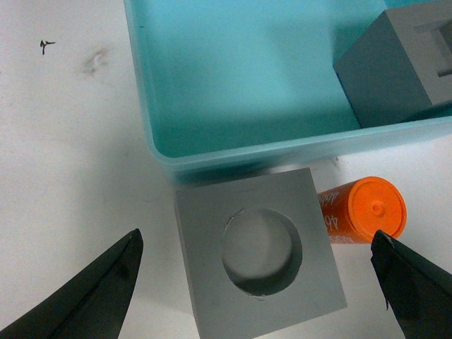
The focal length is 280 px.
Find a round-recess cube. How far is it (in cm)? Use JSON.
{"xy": [260, 253], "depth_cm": 16.9}
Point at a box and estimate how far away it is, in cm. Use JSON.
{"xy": [240, 85], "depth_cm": 27.8}
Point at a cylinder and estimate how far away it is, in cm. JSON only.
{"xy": [364, 212], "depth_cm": 18.5}
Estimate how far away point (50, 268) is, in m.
0.21
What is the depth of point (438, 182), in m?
0.29
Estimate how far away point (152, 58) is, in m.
0.27
